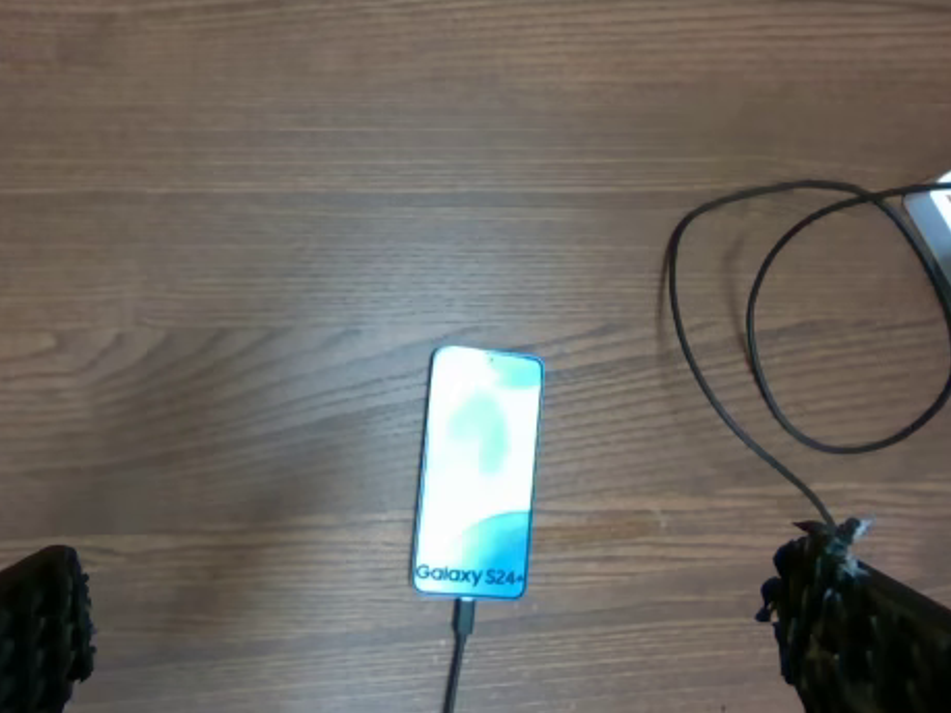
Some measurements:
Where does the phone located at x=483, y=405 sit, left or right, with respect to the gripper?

right

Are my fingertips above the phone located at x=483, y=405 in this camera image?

no

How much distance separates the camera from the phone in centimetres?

44.5

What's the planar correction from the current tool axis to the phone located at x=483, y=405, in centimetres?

right 4.6, down 15.9

